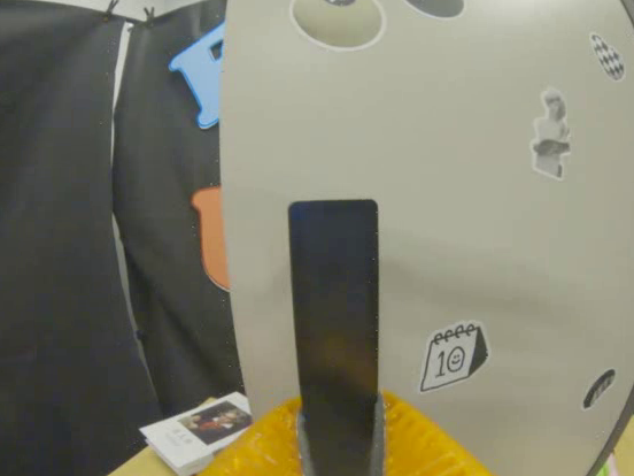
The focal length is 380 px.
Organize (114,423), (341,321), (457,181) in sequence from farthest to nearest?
1. (114,423)
2. (457,181)
3. (341,321)

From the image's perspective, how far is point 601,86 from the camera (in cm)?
18.7

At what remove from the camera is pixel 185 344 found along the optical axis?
2.974ft

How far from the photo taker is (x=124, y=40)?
104.9 centimetres

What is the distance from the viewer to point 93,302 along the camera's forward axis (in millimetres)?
901

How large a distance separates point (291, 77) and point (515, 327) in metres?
0.19

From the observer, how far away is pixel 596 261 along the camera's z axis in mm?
200

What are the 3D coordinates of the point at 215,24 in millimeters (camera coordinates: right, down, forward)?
(-314, -738, 933)

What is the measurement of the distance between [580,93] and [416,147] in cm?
14.2

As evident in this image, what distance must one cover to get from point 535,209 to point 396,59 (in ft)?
0.39

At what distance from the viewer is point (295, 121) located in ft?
0.47

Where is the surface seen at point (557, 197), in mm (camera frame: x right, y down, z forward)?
(139, -30, 186)

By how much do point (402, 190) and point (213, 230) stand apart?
0.78 meters

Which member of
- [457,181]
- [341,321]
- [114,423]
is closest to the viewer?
[341,321]

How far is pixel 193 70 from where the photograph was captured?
37.78 inches

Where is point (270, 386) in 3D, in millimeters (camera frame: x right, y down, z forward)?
(-21, 73, 150)

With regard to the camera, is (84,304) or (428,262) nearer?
(428,262)

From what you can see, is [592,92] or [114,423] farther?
[114,423]

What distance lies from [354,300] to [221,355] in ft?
2.71

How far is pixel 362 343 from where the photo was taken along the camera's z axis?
13.3cm

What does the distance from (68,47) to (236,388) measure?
131.2 cm

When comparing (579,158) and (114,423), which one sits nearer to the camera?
(579,158)

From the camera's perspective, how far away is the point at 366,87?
15.1 cm
